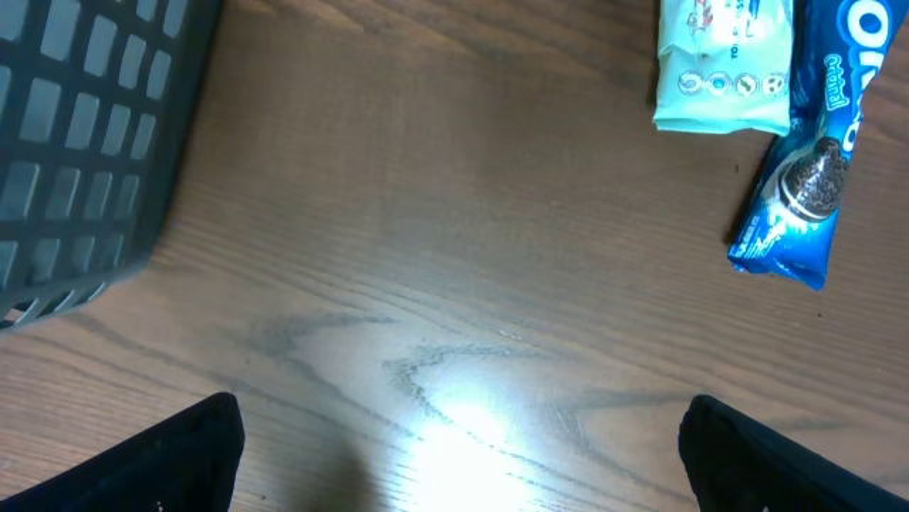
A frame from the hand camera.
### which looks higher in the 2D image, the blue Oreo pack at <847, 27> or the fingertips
the blue Oreo pack at <847, 27>

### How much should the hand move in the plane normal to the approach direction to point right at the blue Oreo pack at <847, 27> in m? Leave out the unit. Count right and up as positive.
+0.209, +0.075

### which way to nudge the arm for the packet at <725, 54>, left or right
right

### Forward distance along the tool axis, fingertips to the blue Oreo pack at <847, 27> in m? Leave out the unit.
0.203

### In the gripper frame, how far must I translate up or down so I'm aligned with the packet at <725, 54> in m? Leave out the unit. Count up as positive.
+0.061

